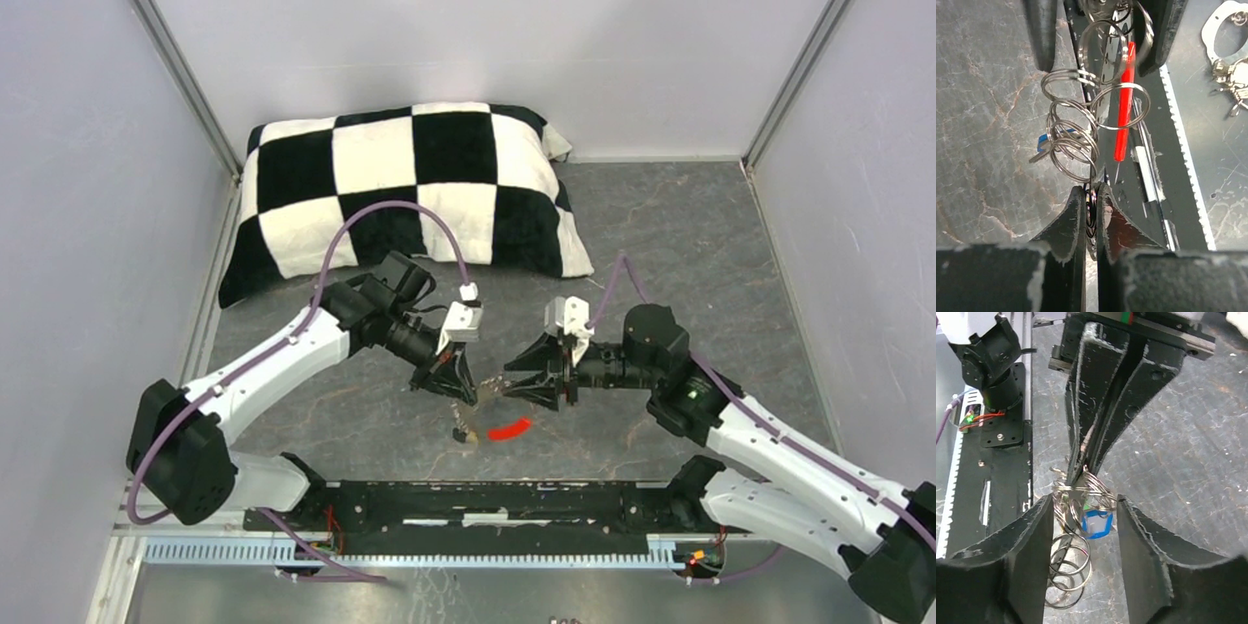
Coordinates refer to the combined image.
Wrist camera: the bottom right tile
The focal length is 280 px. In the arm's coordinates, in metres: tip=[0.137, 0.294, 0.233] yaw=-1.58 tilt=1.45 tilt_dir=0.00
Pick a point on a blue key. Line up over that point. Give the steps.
Blue key: at (1098, 523)
Where the gripper would land: (1091, 535)
Gap right in the picture: about 0.005 m
Gap up in the picture: about 0.007 m
Picture right, in the arm's axes = (cos(yaw), sin(yaw)) = (cos(-1.58), sin(-1.58)) = (-0.009, -1.000)
Picture up, in the arm's axes = (-sin(yaw), cos(yaw)) = (1.000, -0.009)
Move = gap right * picture right + gap up * picture up = 0.005 * (-0.009, -1.000) + 0.007 * (1.000, -0.009) = (0.007, -0.005) m
Goal = tip + move = (0.137, 0.294) + (0.007, -0.005) = (0.144, 0.289) m
Distance to move = sqrt(0.007^2 + (-0.005)^2) = 0.009 m
Lined up already (within 0.02 m)? 0.009 < 0.02, so yes
